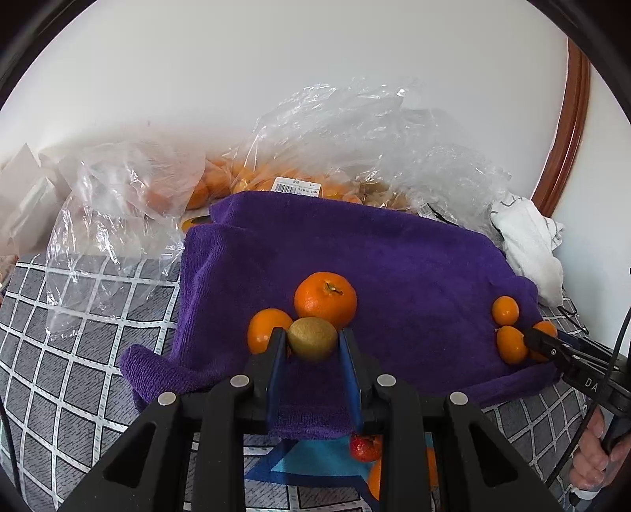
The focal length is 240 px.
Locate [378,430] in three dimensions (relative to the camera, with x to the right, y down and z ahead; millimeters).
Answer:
(22, 51, 64)

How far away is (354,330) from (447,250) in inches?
7.39

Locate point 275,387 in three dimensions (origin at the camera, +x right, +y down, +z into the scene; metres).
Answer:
(-0.013, 0.041, 0.079)

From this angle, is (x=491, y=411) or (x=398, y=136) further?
(x=398, y=136)

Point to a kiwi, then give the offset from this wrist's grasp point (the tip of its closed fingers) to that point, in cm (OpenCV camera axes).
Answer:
[311, 337], offset (0.0, -0.4, -1.8)

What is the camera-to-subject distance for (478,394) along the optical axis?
114 millimetres

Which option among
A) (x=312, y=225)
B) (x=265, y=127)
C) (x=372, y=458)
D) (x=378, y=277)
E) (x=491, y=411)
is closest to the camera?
(x=372, y=458)

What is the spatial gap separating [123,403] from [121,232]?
0.501 feet

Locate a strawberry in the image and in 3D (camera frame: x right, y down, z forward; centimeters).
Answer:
(364, 447), at (2.9, 9.5, 10.5)

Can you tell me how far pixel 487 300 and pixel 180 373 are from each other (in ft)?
0.977

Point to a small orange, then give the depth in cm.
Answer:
[263, 329], 13.5 cm

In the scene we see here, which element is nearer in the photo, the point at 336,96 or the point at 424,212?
the point at 336,96

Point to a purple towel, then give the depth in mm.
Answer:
(394,268), 238 mm

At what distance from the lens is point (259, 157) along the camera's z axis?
0.915 feet

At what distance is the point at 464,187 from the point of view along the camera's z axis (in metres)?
0.326

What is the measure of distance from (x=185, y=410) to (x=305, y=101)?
321 millimetres

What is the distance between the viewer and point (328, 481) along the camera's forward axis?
0.100 metres

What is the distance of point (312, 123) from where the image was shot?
0.909 ft

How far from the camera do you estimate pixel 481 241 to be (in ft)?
0.899

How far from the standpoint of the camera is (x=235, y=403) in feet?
0.218

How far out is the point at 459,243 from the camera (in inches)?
10.85
